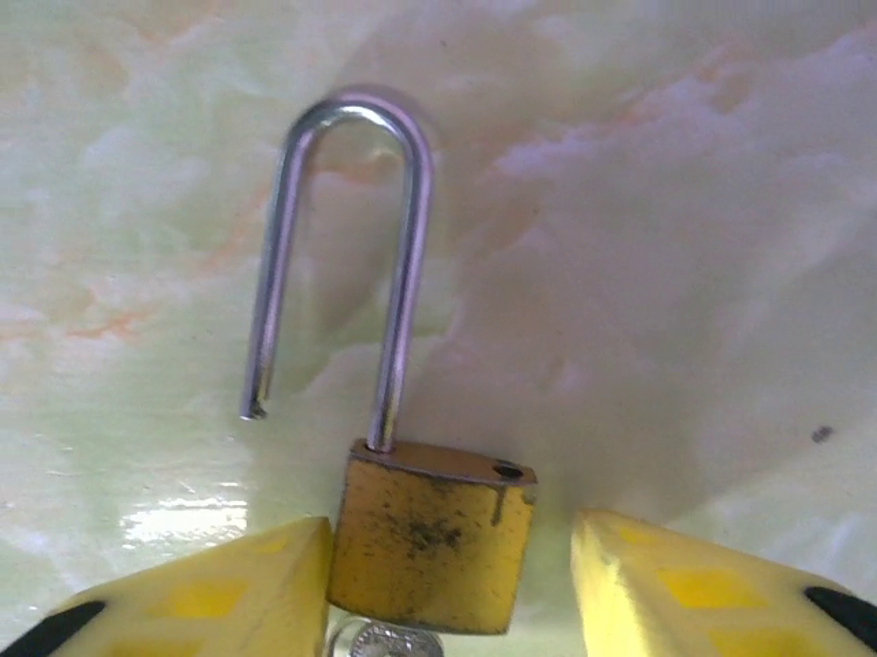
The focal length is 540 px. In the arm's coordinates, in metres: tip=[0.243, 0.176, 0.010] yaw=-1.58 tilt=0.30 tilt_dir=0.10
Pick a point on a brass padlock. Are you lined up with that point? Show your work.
Brass padlock: pixel (430, 548)
Going straight down, the gripper lands at: (452, 538)
Gap right in the image ≈ -0.003 m
Gap up in the image ≈ 0.004 m
Image right, in the arm's axes = (cos(yaw), sin(yaw)) = (cos(-1.58), sin(-1.58)) = (-0.009, -1.000)
Image up, in the arm's axes = (-sin(yaw), cos(yaw)) = (1.000, -0.009)
Move = gap right × image right + gap up × image up = -0.003 × (-0.009, -1.000) + 0.004 × (1.000, -0.009) = (0.004, 0.003) m
Target = tip + move = (0.243, 0.176) + (0.004, 0.003) = (0.247, 0.179) m
Distance to move = √(0.004² + 0.003²) = 0.005 m
Lined up (within 0.02 m)? 0.005 < 0.02, so yes
